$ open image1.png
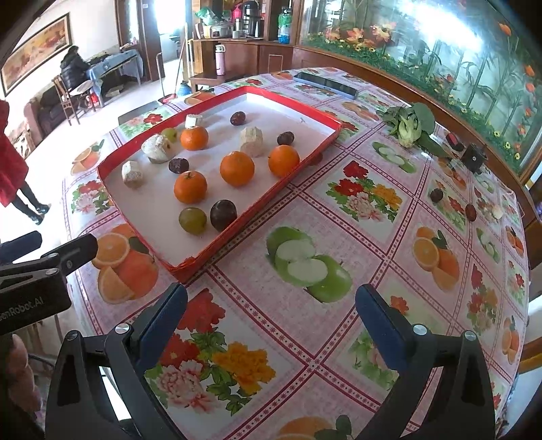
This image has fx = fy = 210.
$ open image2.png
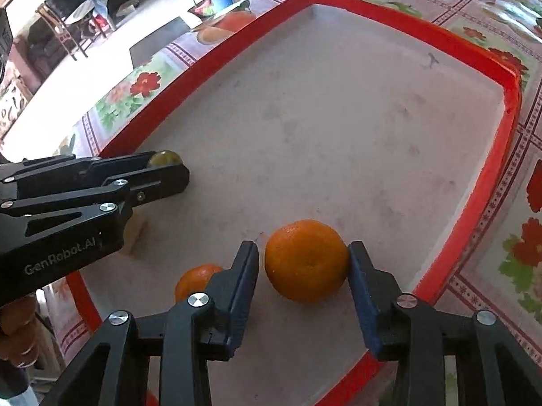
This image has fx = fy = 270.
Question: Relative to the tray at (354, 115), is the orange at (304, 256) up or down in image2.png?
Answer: down

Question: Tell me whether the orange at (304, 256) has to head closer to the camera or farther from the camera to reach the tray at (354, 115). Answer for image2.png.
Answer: farther

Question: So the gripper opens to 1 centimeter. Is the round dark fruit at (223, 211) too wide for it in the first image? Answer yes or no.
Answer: yes

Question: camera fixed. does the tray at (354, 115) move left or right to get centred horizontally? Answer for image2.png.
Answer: left

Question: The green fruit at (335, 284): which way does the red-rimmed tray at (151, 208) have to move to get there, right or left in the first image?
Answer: right

